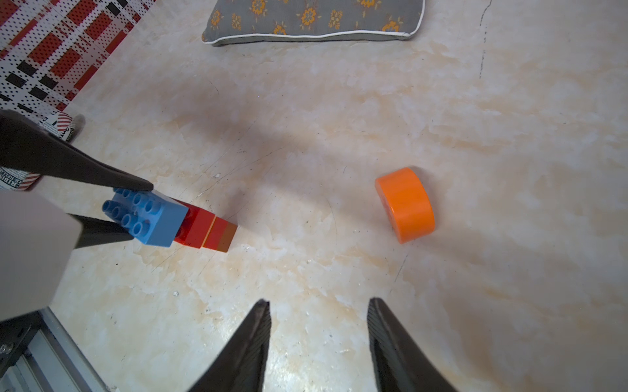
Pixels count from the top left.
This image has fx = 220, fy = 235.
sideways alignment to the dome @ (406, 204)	right 3.0 inches
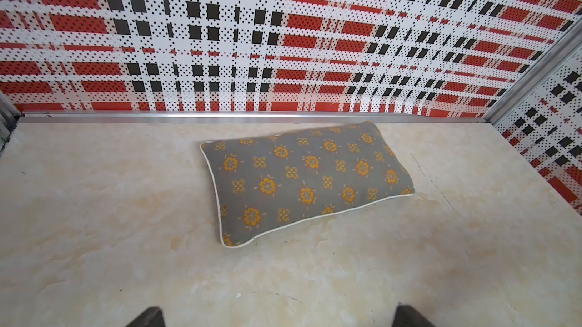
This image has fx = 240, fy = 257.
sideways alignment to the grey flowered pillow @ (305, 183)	right 1.7 inches
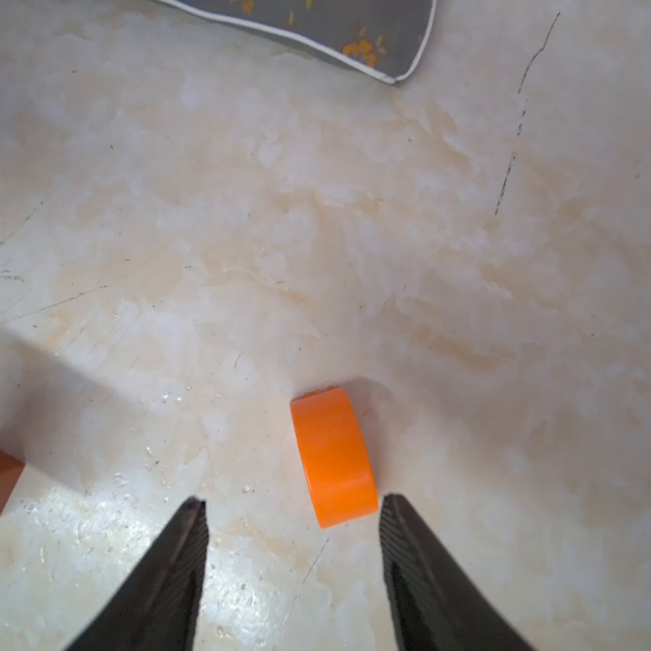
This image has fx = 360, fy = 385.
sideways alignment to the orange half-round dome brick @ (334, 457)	right 0.8 inches
